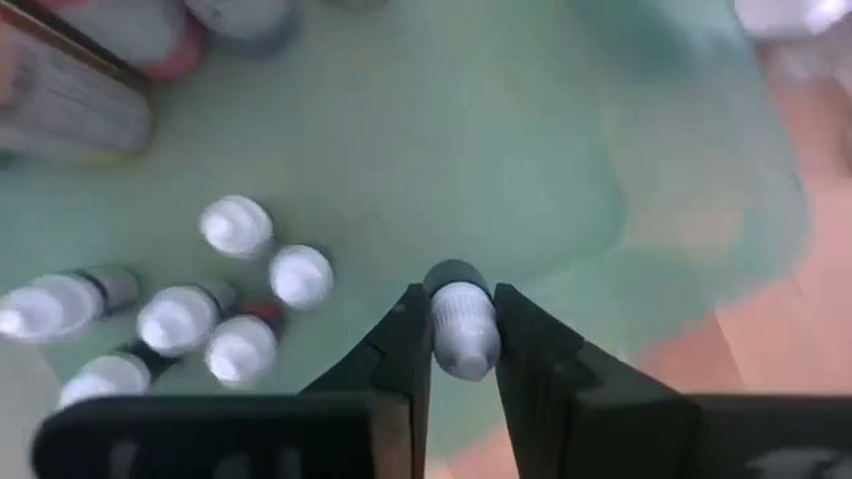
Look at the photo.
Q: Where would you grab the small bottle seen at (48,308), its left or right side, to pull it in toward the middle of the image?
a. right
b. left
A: a. right
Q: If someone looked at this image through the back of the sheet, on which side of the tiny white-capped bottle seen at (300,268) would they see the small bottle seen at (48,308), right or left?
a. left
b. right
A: b. right
